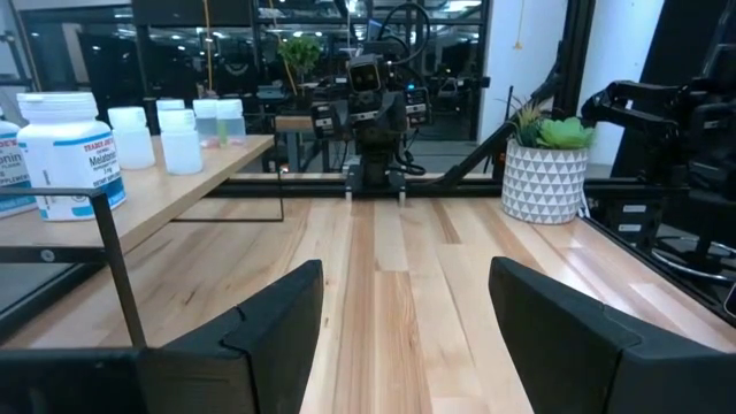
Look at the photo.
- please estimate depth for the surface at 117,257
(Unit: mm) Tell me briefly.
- It's 224 millimetres away.
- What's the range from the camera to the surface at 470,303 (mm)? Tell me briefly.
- Close to 415 millimetres.
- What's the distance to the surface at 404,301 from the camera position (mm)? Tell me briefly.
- Maybe 418 millimetres.
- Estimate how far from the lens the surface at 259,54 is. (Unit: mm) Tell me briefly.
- Roughly 3560 millimetres.
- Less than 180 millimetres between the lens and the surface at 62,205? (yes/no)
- no
